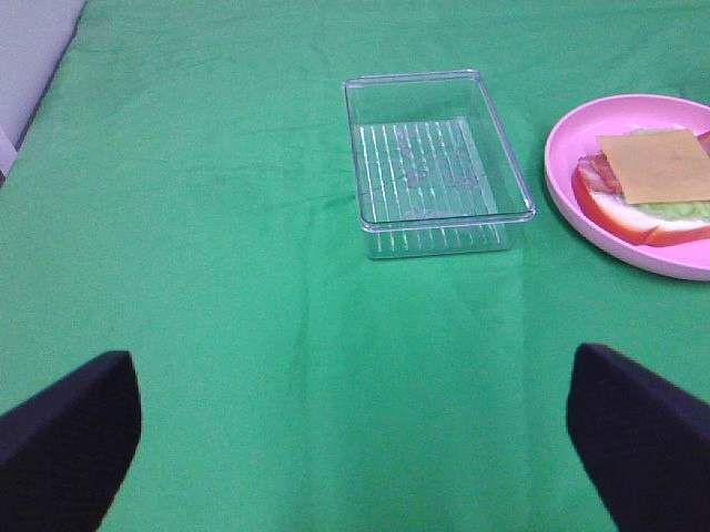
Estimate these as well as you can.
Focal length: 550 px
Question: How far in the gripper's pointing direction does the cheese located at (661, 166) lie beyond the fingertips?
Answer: 357 millimeters

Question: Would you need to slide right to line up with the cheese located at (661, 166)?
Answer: yes

